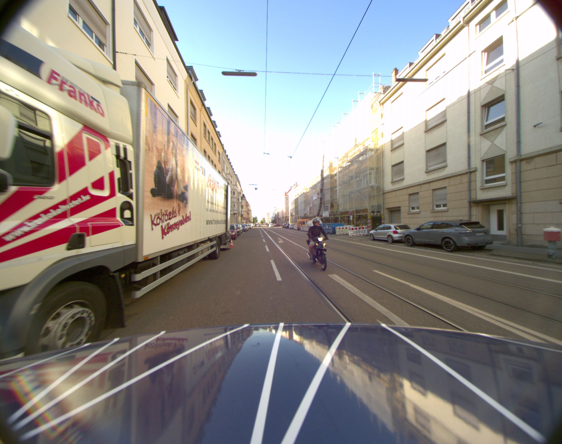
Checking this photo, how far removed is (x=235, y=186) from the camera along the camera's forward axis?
51.9 metres

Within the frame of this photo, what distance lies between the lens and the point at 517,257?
27.5ft

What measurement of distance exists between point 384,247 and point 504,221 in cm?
648

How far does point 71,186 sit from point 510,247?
1707 centimetres

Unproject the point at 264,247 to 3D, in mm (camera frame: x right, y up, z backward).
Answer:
(-1227, -1650, -13886)

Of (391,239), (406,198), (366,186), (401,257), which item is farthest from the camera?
(366,186)

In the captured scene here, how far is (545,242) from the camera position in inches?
286

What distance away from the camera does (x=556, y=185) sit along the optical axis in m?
9.03

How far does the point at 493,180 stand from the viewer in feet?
38.2

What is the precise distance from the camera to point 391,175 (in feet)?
66.6

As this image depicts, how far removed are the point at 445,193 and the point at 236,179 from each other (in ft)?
169

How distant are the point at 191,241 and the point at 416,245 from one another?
47.2ft

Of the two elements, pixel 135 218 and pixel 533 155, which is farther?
pixel 533 155

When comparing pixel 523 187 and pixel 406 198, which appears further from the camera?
pixel 406 198

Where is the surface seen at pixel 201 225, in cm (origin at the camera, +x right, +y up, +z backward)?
(-267, -4, -654)

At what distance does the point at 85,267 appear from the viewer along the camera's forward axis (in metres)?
2.26

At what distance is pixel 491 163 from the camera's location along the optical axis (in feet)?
42.1

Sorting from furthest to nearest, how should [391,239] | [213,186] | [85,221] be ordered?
[391,239], [213,186], [85,221]

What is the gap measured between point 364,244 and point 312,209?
28.8m

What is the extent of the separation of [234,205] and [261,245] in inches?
1544

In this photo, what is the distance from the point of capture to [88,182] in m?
2.43

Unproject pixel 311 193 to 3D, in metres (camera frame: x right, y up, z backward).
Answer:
(6.46, 6.94, -44.21)

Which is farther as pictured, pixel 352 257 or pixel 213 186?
pixel 352 257
